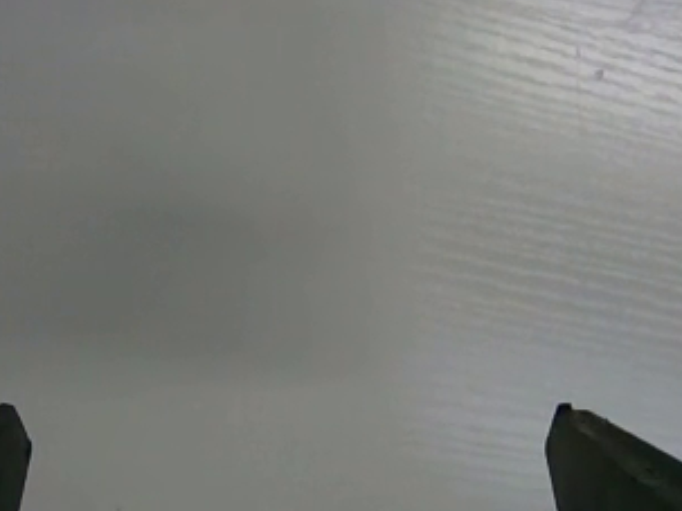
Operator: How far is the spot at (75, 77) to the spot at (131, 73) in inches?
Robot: 0.6 in
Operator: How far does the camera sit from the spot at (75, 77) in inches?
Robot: 9.3 in
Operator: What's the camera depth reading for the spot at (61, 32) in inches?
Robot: 9.1 in
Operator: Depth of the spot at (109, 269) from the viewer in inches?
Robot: 9.9 in
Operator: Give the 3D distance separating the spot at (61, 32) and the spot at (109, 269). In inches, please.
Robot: 2.6 in
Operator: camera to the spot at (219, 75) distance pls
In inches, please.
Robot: 9.3 in
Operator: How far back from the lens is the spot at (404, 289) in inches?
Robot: 10.0 in
